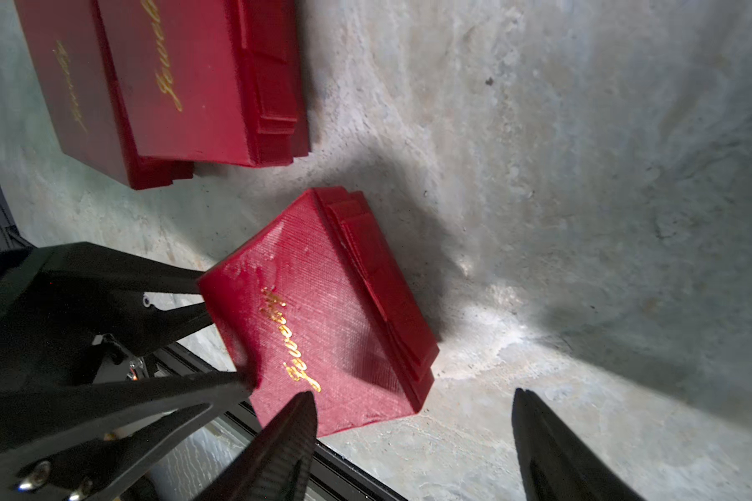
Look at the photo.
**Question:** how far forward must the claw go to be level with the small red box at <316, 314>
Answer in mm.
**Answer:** 28 mm

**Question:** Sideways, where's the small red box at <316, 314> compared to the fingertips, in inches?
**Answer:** left by 1.5 in

